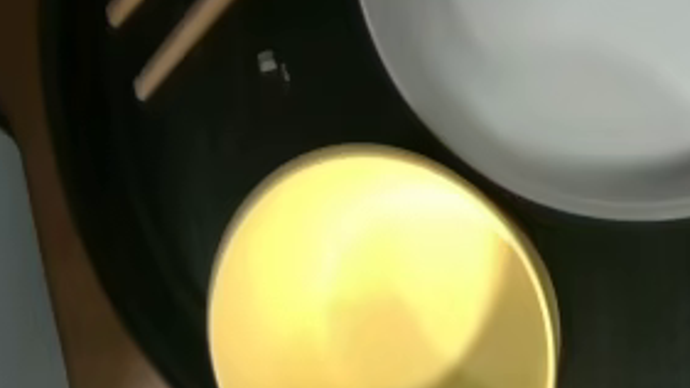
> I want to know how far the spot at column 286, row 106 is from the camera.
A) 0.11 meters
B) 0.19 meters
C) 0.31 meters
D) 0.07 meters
C) 0.31 meters
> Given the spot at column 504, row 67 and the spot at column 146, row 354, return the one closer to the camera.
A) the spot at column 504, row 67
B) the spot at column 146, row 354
A) the spot at column 504, row 67
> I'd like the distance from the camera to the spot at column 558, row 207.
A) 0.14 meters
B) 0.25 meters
B) 0.25 meters
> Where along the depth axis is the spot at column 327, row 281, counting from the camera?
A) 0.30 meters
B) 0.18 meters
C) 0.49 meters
A) 0.30 meters
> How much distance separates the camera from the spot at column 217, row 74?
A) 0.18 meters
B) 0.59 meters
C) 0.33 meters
C) 0.33 meters
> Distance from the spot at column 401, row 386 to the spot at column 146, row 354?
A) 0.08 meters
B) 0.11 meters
B) 0.11 meters
